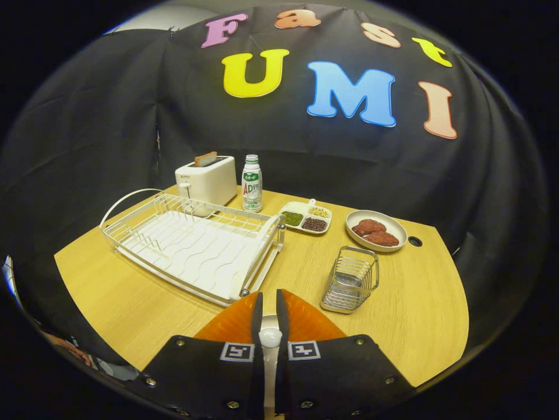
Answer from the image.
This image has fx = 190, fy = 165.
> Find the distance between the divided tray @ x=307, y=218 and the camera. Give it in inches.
Approx. 22.5 in
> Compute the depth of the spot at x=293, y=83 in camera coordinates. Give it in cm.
Approx. 58.2 cm
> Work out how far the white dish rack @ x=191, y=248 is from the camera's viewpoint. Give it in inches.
Approx. 16.3 in
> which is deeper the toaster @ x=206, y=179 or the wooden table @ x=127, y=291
The toaster
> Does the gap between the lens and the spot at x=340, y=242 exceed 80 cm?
No
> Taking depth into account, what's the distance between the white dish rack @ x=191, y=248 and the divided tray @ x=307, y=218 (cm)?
Approx. 34.0 cm
